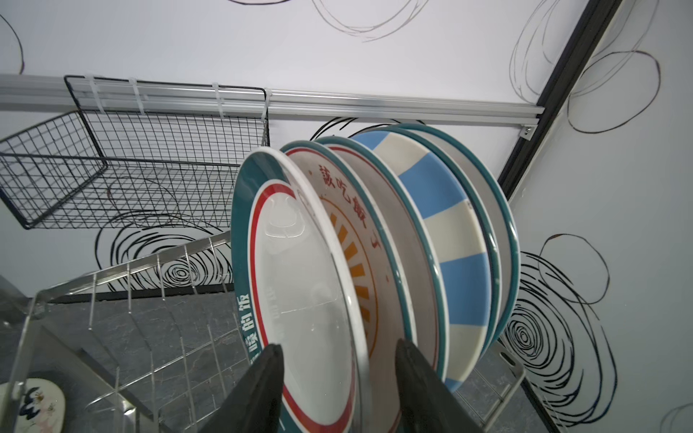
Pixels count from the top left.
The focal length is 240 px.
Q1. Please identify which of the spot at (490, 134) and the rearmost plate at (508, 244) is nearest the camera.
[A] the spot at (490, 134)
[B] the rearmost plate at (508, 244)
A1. [B]

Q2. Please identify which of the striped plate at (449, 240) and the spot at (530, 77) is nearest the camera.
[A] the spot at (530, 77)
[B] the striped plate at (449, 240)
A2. [B]

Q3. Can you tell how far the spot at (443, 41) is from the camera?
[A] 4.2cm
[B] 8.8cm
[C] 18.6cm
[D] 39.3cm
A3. [D]

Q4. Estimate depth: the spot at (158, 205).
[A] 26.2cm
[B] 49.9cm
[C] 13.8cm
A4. [B]

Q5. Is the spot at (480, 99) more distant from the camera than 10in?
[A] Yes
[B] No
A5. [A]

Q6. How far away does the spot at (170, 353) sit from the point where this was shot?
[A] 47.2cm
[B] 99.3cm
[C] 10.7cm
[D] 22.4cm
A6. [A]

